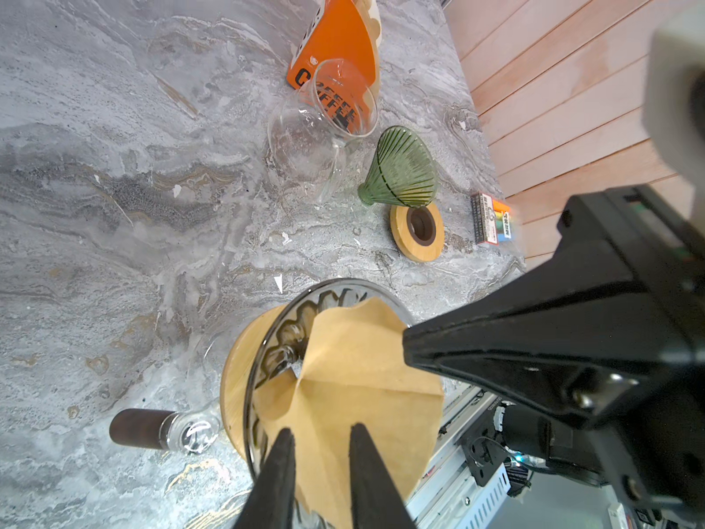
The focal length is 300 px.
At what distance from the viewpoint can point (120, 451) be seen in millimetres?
211

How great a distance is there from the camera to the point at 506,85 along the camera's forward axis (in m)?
0.675

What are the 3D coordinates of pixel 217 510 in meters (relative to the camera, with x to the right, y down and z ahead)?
(-0.118, 0.200, 0.243)

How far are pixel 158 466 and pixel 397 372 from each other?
21.6 centimetres

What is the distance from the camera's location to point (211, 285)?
10.86 inches

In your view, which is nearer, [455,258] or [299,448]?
[299,448]

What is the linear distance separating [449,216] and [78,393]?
525 mm

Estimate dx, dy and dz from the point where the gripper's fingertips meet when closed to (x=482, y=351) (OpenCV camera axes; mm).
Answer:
(60, -22, 27)

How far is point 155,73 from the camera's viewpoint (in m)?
0.283

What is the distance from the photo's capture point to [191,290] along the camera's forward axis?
0.264m

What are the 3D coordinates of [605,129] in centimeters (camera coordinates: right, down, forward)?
(44.8, -22.4, 58.8)

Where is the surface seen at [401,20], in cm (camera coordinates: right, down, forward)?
(8.6, -41.6, 56.6)

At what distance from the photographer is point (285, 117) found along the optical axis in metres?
0.368

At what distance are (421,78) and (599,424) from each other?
1.903 feet

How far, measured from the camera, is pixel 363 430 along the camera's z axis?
0.295ft

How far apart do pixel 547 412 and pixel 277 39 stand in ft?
1.487

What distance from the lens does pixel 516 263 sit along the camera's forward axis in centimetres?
63.5

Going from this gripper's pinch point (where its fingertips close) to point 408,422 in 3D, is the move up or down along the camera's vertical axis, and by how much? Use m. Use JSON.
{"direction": "down", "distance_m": 0.025}

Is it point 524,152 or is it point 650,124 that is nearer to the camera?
point 650,124

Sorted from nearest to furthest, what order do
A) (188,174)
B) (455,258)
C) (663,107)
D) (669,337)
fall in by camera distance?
(663,107) → (669,337) → (188,174) → (455,258)

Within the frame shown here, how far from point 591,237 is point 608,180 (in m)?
0.619

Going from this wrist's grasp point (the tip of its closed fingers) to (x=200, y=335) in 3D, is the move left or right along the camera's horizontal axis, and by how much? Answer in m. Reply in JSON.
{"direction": "left", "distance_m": 0.131}

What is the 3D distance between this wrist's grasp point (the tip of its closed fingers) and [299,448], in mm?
53

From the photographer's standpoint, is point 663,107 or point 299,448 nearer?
point 663,107

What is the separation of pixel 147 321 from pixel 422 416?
0.754 ft

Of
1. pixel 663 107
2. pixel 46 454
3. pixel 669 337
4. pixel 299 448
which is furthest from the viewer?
pixel 46 454

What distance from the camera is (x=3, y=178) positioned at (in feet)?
0.658
